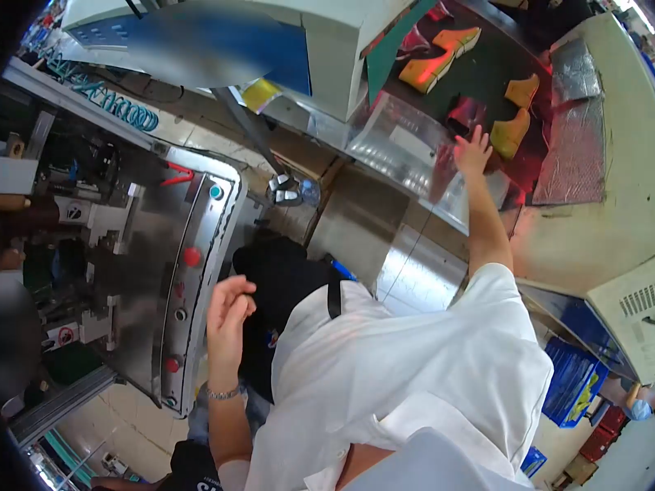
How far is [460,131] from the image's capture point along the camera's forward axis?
58.5 centimetres

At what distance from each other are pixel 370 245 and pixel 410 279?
0.322 m

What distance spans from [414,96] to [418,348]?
71.6 centimetres

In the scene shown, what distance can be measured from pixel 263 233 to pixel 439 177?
781 mm

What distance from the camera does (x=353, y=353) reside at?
290 mm

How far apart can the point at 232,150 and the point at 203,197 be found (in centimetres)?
100.5

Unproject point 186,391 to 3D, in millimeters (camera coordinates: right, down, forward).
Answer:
(-377, 378, 502)

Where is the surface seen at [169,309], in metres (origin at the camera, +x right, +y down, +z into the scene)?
(-0.367, 0.145, 0.486)

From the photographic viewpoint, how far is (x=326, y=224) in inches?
51.08

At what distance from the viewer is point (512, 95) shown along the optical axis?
2.053ft

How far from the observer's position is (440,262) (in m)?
1.422

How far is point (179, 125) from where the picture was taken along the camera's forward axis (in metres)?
1.348

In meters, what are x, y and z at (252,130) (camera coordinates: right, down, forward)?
(-0.249, -0.371, 0.735)

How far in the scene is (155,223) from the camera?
487 millimetres

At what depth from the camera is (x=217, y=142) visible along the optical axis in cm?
136.7

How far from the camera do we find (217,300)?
313 mm

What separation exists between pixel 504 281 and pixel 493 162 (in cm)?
53.0
